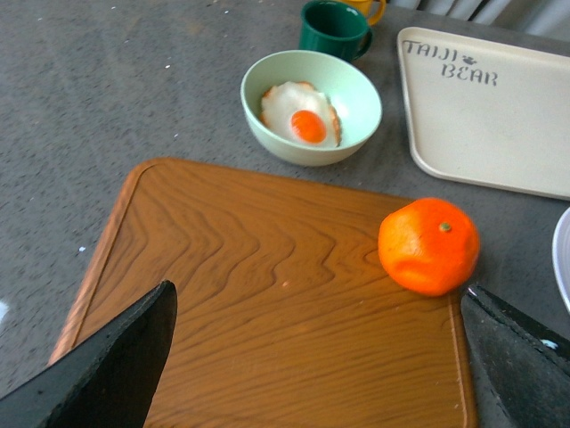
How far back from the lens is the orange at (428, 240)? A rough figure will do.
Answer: approximately 10 in
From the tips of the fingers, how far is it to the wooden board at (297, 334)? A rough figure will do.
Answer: approximately 7 in
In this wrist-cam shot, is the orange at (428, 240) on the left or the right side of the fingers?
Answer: right
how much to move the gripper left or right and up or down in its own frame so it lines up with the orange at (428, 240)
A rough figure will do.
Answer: 4 in right, then 3 in down
